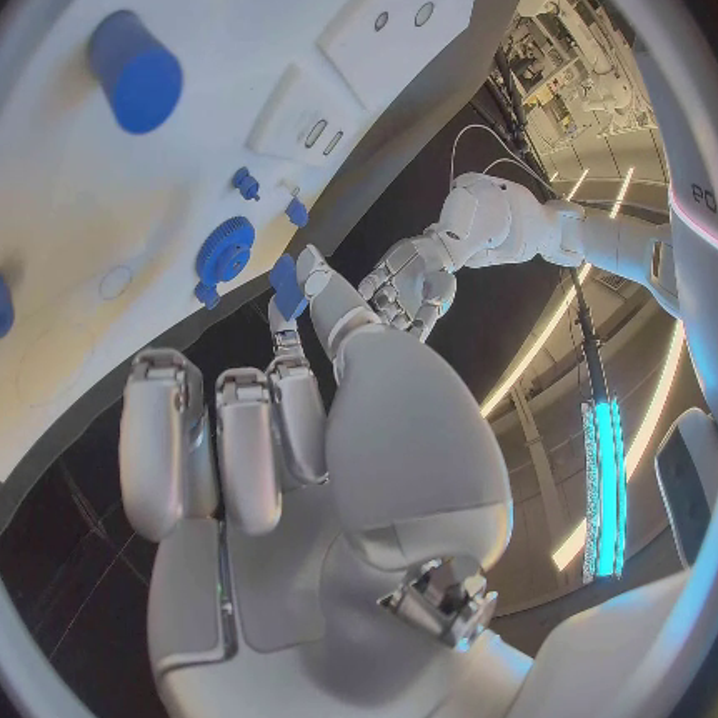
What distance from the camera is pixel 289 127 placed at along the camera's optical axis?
115mm

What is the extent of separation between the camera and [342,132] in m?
0.169

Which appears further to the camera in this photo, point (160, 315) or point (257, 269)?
point (257, 269)

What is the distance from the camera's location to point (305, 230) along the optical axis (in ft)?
1.141

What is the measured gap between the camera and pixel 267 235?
23.7 cm

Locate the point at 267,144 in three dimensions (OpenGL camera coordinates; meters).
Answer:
(-0.058, 0.112, -0.112)

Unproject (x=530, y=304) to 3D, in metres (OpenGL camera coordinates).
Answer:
(1.031, 0.252, -1.111)

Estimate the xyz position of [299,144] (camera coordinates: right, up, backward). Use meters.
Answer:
(-0.044, 0.133, -0.137)

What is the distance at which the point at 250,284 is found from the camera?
0.317 meters

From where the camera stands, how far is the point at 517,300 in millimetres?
1093

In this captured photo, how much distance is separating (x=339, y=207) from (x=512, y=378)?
243.2 centimetres

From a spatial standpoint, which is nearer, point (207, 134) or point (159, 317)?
point (207, 134)

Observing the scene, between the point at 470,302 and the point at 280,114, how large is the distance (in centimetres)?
115.7

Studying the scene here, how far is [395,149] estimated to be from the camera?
35.8cm

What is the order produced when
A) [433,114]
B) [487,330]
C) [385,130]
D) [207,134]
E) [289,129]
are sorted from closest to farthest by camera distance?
[207,134] → [289,129] → [385,130] → [433,114] → [487,330]

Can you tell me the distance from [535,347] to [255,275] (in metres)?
2.679

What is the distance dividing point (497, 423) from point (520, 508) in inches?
40.66

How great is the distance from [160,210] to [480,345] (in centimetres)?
133.8

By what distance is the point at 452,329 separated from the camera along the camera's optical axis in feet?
3.641

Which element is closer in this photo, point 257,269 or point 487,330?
point 257,269

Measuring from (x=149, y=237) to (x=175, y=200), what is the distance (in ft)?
0.079

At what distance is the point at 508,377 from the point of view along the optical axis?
209.6cm

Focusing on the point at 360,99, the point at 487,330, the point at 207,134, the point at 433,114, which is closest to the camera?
the point at 207,134
